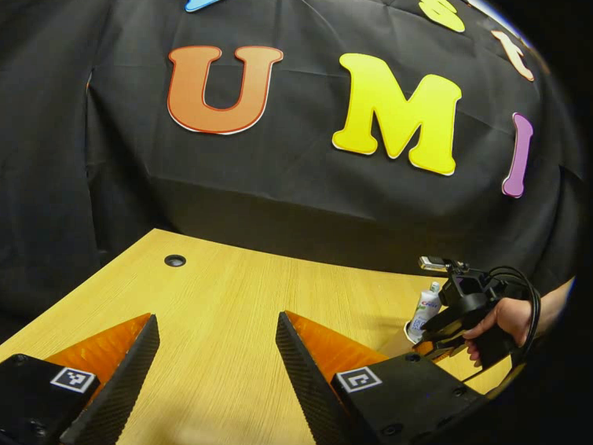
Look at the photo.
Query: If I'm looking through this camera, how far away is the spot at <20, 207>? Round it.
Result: Approximately 35 cm.
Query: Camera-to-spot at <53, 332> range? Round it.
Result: Looks like 21 cm.
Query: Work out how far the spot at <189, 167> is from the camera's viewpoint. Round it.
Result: 59 cm from the camera.
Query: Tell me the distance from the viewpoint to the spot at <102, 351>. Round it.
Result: Close to 8 cm.
